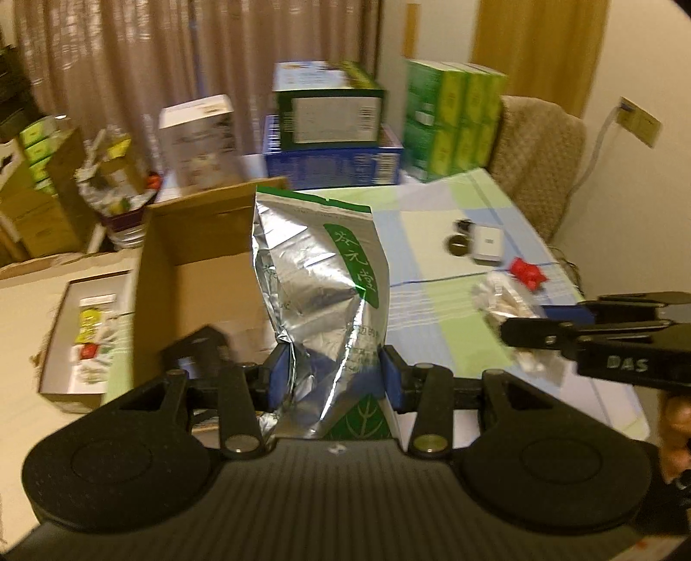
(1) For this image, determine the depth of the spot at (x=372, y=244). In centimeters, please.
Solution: 16.8 cm
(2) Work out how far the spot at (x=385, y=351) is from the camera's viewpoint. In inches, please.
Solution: 5.2 in
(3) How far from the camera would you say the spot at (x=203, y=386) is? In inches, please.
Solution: 3.5 in
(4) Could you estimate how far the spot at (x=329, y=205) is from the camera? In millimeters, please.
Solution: 182 mm
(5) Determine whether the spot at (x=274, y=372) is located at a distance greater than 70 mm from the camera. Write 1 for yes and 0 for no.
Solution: 1
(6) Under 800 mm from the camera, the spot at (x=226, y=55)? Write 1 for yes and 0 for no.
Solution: 0
